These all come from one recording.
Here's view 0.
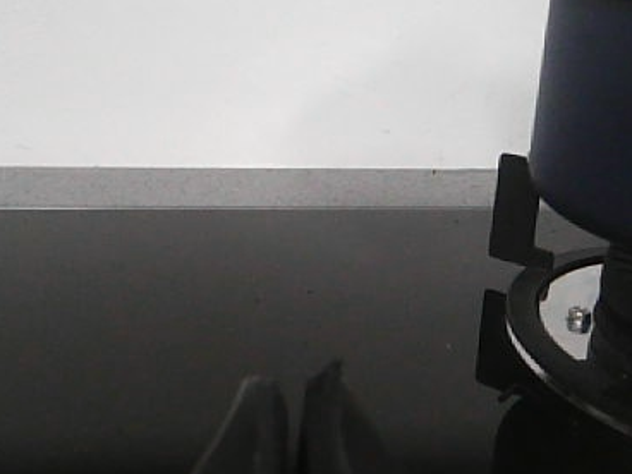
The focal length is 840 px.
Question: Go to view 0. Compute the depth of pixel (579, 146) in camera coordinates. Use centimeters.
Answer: 28.9 cm

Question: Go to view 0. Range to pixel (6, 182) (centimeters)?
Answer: 51.8 cm

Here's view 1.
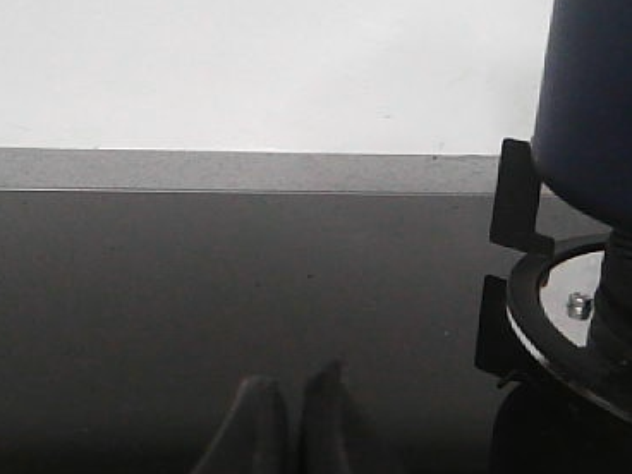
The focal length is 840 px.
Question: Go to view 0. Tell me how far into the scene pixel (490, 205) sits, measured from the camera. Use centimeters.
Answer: 50.8 cm

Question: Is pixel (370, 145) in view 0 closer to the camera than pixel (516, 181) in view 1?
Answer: no

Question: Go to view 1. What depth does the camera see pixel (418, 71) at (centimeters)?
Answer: 55.5 cm

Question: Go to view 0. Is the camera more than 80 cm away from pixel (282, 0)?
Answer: no

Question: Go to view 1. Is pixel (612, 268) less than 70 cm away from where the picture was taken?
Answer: yes

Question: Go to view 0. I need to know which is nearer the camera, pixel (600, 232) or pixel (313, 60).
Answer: pixel (600, 232)

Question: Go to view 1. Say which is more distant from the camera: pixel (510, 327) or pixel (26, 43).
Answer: pixel (26, 43)

